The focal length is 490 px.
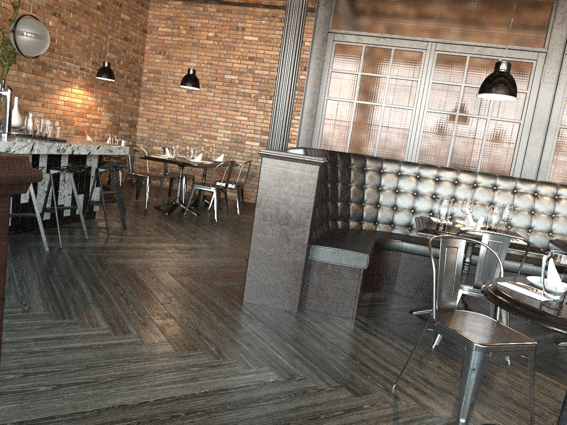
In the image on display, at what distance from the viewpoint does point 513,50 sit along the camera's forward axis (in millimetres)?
4934

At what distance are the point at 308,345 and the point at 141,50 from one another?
7.92 m

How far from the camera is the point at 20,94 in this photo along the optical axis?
667 centimetres

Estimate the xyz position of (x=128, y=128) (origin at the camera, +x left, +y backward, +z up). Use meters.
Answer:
(2.95, -9.36, 1.60)

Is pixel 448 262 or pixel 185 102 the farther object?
pixel 185 102

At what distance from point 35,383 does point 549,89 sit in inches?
199

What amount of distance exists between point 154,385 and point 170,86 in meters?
7.93

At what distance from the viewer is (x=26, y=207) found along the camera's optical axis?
15.5 feet

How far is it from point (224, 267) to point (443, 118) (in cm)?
276

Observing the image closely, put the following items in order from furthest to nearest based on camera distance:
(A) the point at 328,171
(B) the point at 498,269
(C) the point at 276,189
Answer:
(A) the point at 328,171
(C) the point at 276,189
(B) the point at 498,269

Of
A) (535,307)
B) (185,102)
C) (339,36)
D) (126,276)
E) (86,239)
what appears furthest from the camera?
(185,102)

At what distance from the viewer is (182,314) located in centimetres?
328

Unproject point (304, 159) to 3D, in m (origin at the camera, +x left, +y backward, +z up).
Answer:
(-0.15, -3.45, 0.37)

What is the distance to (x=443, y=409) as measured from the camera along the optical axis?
2.51 metres

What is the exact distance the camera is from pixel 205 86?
9.24 m

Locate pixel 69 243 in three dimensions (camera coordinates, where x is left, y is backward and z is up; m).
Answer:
(2.02, -4.63, -0.29)

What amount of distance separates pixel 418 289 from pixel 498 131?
6.35ft

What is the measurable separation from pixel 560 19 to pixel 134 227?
498 centimetres

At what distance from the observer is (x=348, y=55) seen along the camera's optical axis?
5345 millimetres

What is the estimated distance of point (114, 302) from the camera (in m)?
3.32

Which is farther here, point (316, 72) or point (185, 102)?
point (185, 102)

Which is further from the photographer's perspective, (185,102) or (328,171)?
(185,102)

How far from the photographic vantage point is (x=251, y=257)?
12.0 ft
